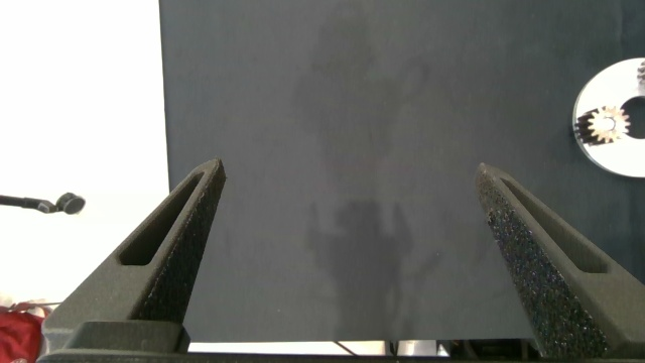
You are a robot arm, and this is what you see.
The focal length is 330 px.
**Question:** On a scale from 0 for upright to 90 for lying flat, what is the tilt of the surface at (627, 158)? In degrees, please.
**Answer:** 89

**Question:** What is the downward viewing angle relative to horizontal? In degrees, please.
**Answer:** 84

